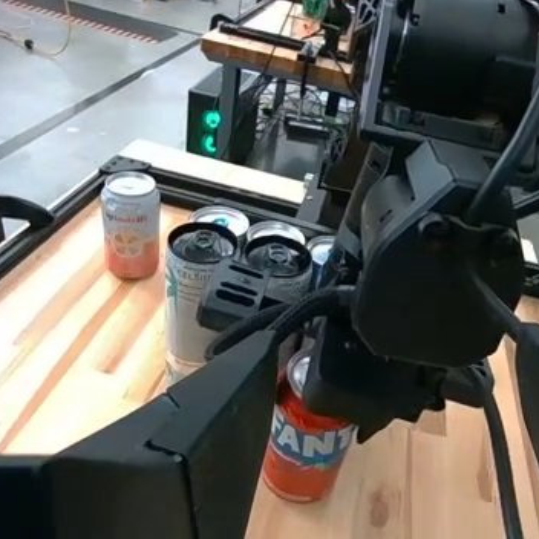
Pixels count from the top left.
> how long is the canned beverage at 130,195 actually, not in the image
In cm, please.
13.0 cm.
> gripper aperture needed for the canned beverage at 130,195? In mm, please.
61 mm.
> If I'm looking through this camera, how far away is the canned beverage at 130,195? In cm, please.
56.0 cm.
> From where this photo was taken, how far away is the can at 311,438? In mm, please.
339 mm.
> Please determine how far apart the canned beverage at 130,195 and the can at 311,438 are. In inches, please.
14.5 in.
